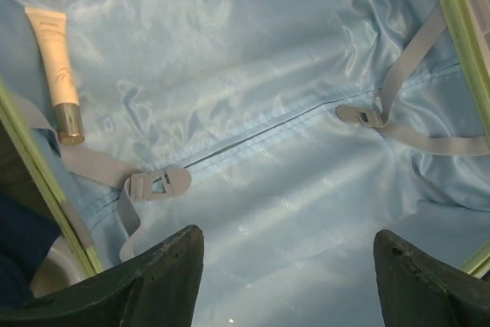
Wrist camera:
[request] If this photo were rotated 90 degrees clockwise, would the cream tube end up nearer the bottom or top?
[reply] top
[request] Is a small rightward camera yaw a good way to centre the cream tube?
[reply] no
